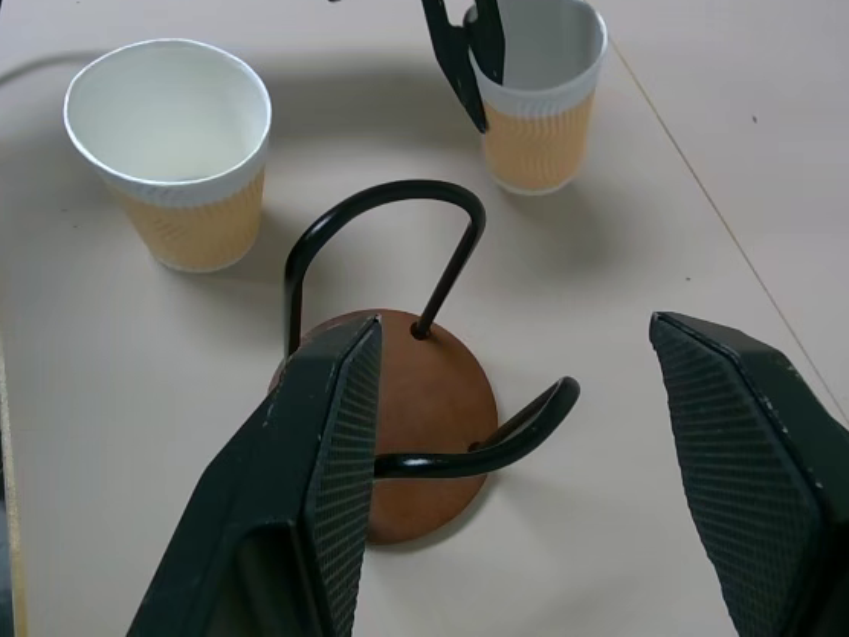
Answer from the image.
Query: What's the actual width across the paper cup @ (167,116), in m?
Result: I'd estimate 0.074 m.
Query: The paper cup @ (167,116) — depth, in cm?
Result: 27.7 cm or so.
